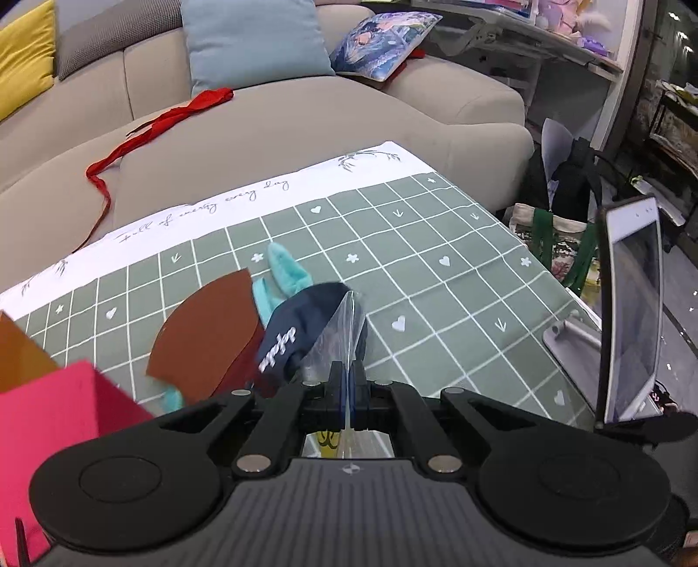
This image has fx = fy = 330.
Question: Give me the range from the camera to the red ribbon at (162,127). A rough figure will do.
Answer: about 56 cm

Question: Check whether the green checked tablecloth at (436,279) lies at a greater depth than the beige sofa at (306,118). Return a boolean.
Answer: false

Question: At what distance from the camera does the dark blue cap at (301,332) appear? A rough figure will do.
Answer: about 23 cm

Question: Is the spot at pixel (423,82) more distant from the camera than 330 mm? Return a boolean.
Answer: true

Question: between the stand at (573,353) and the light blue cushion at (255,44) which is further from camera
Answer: the light blue cushion

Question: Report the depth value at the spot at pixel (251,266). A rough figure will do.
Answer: about 34 cm

